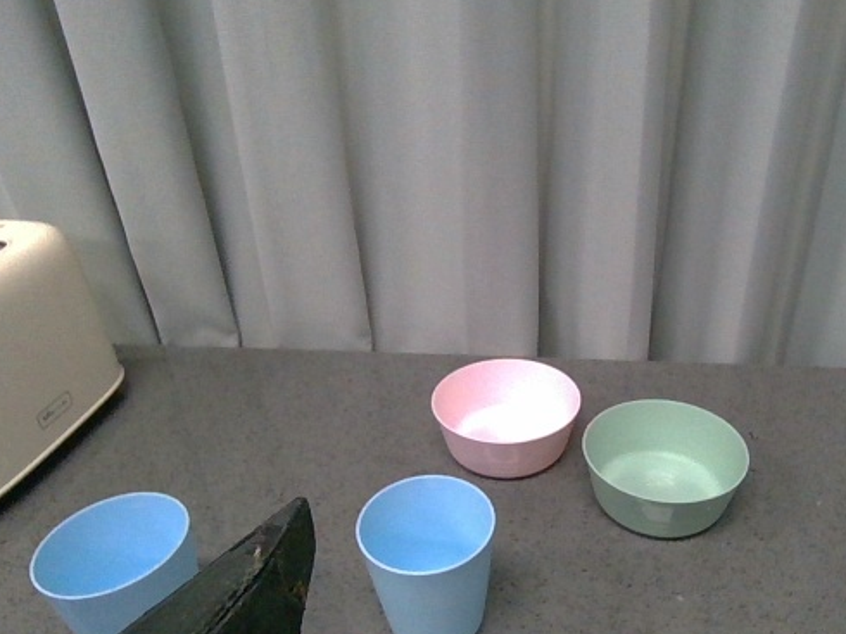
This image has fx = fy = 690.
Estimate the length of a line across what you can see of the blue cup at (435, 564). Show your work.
Actual span ≈ 6.5 cm
Edge pixels: (366, 564), (489, 564)
Span in the image = 489 - 366 = 123 px
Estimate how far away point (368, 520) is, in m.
0.39
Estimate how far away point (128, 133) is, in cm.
57.9
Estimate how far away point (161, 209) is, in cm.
62.2
